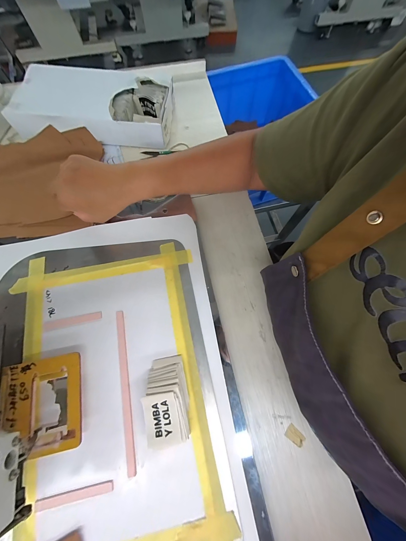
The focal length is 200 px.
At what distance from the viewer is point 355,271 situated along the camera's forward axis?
0.182 meters

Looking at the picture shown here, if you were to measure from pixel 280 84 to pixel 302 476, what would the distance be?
944 millimetres

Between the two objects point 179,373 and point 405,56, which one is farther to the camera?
point 179,373

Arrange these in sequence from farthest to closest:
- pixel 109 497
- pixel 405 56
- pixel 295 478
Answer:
pixel 295 478, pixel 109 497, pixel 405 56

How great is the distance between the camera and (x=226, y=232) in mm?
371

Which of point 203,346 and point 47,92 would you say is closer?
point 203,346

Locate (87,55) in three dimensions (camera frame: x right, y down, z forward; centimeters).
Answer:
(-107.4, -200.1, 187.1)

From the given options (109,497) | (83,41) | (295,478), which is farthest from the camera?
(83,41)

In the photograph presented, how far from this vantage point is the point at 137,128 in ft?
1.262

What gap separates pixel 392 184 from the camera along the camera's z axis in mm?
148

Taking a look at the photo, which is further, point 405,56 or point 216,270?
point 216,270

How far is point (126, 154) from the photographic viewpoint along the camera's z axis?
427mm

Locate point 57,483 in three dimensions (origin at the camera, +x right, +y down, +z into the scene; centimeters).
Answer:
(-17.2, 25.3, 24.0)

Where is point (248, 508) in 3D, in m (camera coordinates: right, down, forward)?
(0.053, 0.276, 0.236)

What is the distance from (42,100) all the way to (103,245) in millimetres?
326

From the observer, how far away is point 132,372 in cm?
27.7

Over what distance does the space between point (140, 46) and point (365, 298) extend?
289.5cm

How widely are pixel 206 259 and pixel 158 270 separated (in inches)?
3.21

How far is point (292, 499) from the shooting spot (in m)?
0.255

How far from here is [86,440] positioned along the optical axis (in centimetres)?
25.6

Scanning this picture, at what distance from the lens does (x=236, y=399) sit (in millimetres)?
275

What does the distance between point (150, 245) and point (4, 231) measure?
25.3cm

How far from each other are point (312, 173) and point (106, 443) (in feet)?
1.351
